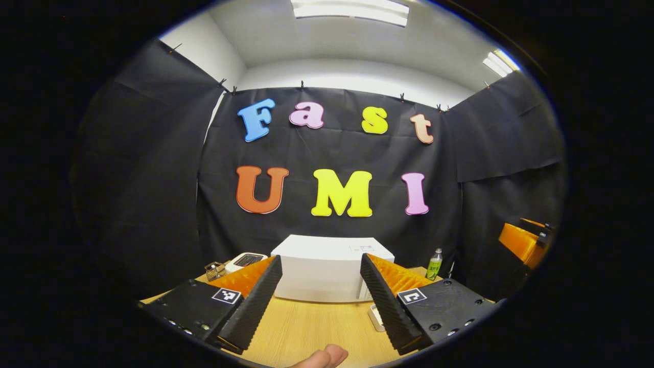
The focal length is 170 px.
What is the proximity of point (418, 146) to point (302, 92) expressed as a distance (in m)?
0.995

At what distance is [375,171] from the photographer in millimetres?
1015

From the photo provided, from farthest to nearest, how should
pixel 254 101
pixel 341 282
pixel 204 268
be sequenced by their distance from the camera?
pixel 254 101
pixel 204 268
pixel 341 282

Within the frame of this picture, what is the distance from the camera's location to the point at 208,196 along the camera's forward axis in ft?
2.653

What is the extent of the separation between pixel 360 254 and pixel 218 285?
0.534m

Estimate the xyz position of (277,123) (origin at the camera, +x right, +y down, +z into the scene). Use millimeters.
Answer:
(-320, -488, 1006)

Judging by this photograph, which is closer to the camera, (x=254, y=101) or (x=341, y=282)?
(x=341, y=282)

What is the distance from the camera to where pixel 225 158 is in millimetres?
901

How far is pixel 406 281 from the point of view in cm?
8.5

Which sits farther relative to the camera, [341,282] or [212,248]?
[212,248]

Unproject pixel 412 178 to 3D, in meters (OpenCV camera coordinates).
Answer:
(0.591, -0.065, 0.994)

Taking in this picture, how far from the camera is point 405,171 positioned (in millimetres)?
1014

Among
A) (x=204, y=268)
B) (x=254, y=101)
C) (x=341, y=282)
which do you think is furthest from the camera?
(x=254, y=101)

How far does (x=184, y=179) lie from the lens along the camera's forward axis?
0.686 metres

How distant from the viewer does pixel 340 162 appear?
101.5cm

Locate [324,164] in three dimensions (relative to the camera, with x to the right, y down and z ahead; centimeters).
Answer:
(-0.3, -15.7, 100.7)

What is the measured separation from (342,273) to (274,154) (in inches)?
33.21

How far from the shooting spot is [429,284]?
6.7cm

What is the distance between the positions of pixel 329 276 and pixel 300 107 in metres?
1.145

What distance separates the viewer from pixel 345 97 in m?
1.063

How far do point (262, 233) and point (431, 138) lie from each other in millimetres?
1452

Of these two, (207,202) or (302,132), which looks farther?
(302,132)

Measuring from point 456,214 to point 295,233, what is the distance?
3.895ft
